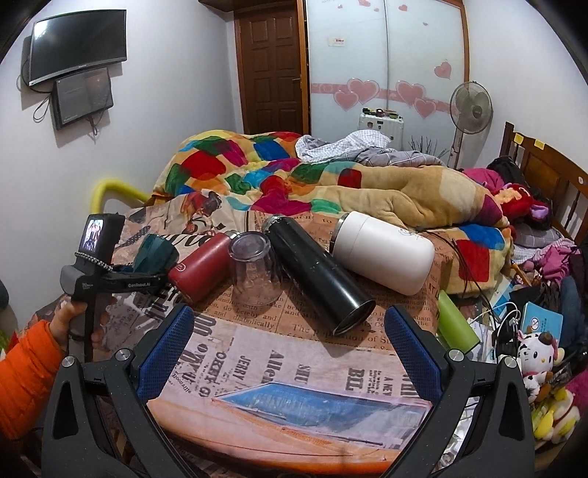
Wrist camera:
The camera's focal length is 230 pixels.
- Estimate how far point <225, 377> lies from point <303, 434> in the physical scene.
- 11.1 centimetres
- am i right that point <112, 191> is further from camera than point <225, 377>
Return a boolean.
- True
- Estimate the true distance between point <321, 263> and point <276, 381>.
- 14.8 centimetres
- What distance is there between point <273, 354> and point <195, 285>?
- 13.4 centimetres
